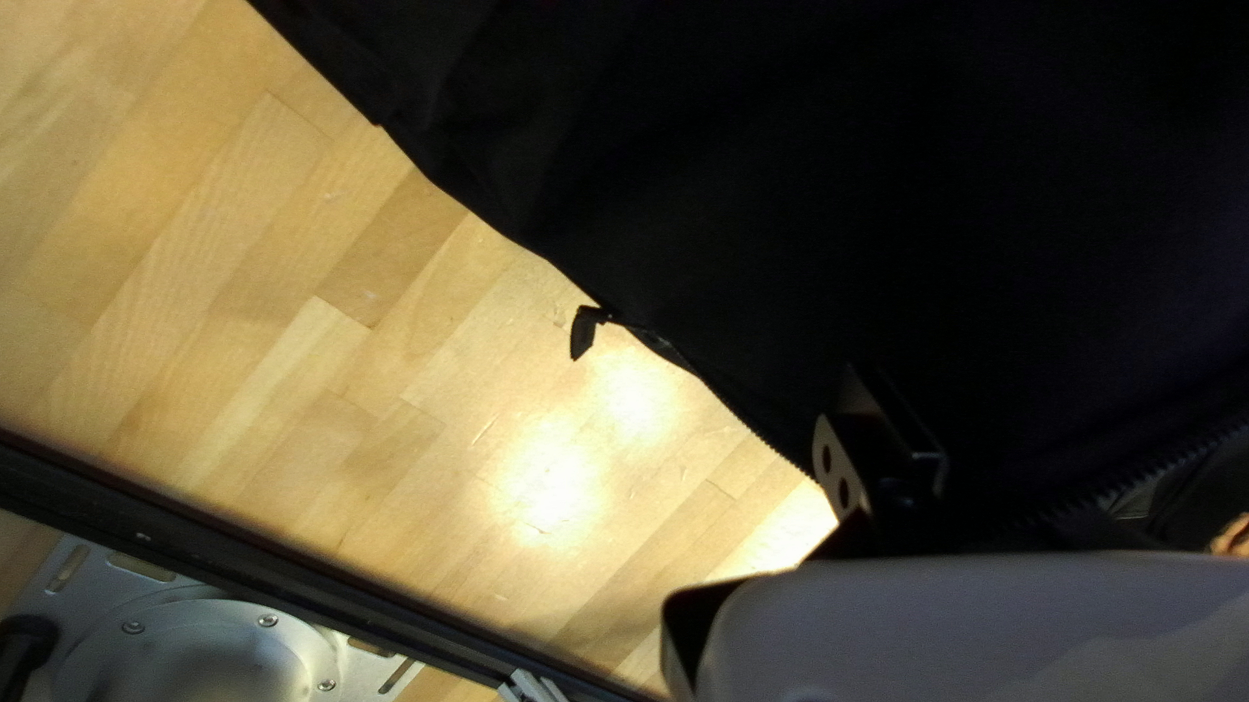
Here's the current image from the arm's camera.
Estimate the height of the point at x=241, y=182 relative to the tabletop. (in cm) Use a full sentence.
Relative to the tabletop, the height of the point at x=241, y=182 is 0.0 centimeters.
